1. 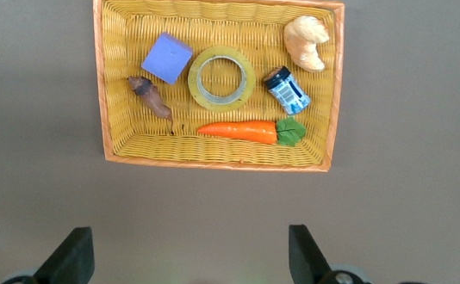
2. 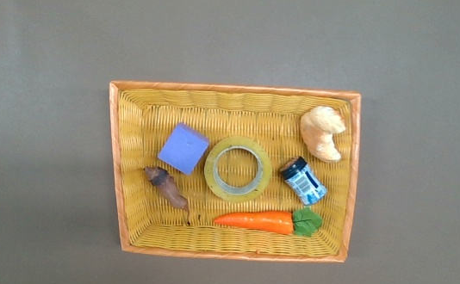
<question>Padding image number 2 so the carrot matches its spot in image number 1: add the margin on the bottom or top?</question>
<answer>bottom</answer>
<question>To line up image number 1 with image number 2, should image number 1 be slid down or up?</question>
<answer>down</answer>
